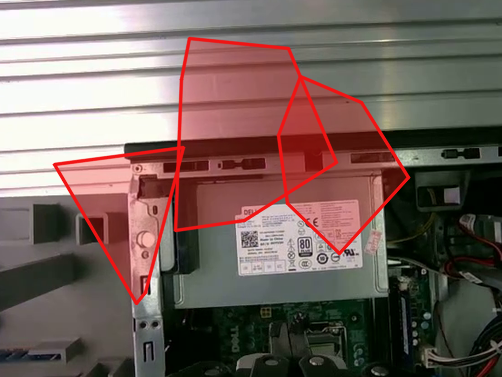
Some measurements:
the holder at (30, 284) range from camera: 12.0 inches.
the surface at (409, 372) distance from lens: 4.0 inches.
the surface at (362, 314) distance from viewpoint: 14.0 inches.
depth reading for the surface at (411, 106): 15.1 inches.
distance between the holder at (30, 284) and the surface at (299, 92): 12.2 inches.
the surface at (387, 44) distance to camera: 15.2 inches.
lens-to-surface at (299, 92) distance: 15.2 inches.
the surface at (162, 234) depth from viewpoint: 8.3 inches.
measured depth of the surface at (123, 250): 14.8 inches.
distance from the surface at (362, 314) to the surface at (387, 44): 11.4 inches.
